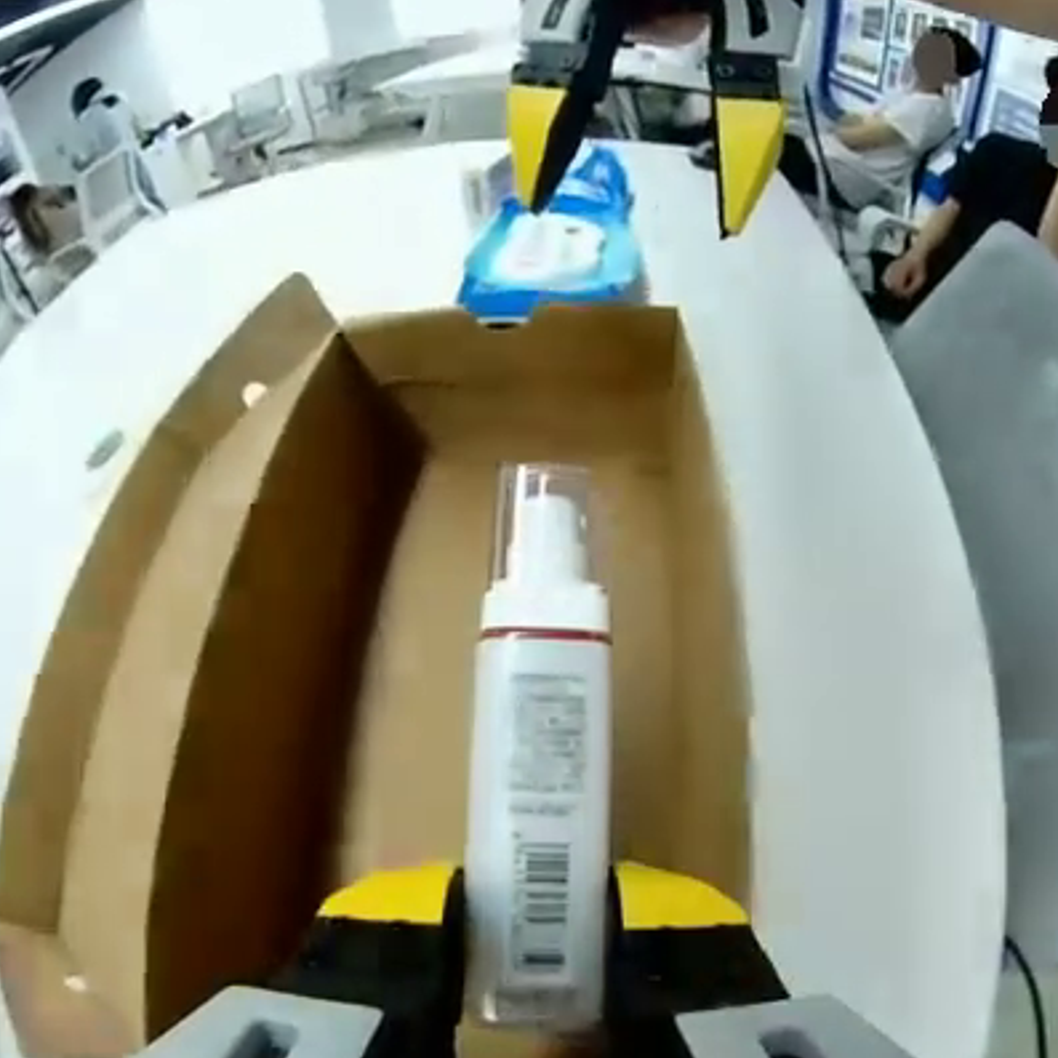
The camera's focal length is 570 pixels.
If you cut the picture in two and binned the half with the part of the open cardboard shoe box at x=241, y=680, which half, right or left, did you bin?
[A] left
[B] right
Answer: A
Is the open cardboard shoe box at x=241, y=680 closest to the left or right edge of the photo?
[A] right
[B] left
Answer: B
